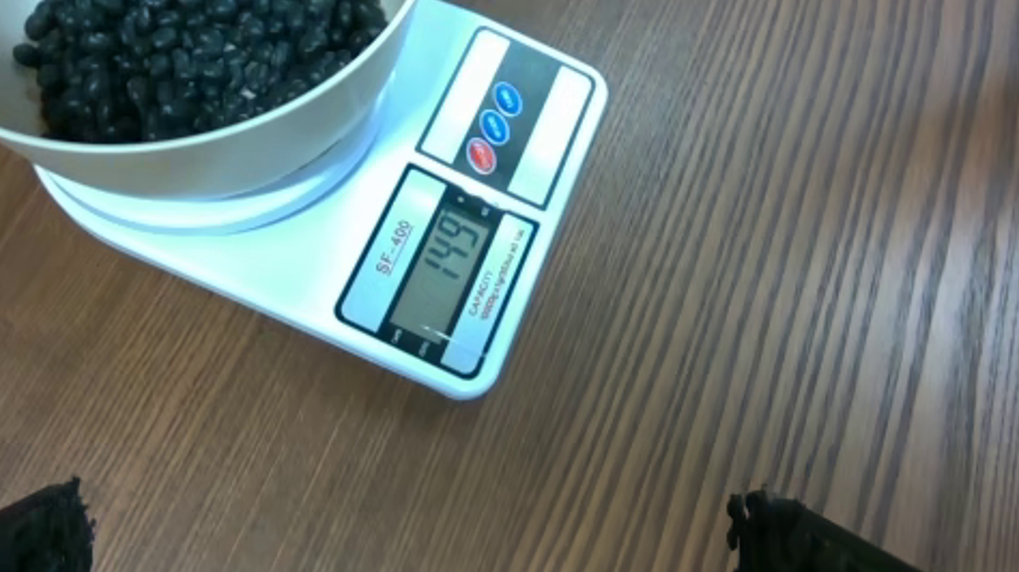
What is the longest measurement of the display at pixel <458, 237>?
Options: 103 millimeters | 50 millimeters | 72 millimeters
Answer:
50 millimeters
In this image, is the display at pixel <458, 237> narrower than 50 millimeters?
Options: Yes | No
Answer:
Yes
